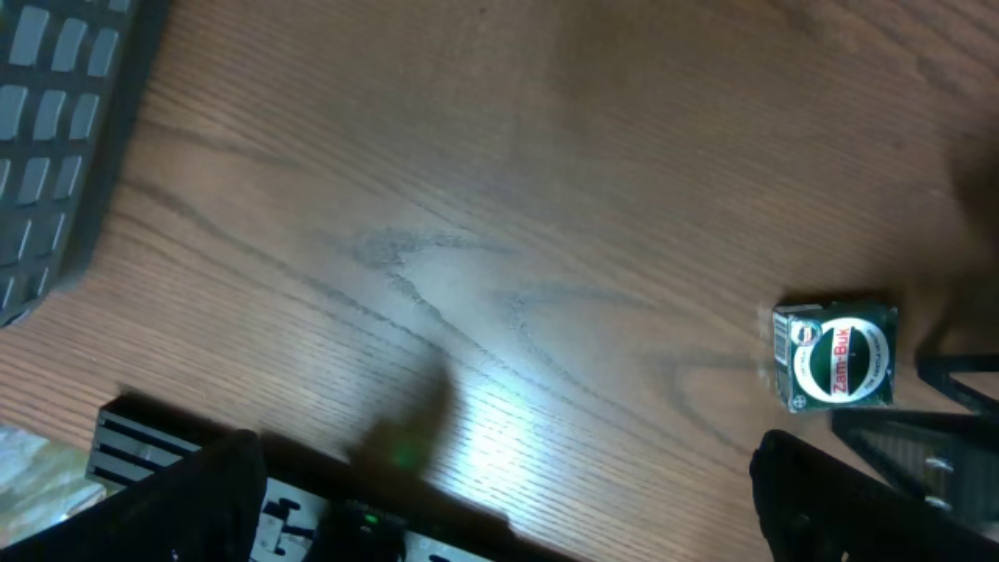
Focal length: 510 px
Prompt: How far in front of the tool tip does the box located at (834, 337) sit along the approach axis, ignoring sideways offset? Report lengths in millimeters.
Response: Around 189 mm to go.

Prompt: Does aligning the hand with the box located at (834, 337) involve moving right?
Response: yes

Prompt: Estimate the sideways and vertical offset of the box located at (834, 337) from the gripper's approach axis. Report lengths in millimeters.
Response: Move the gripper 202 mm right and 93 mm down.

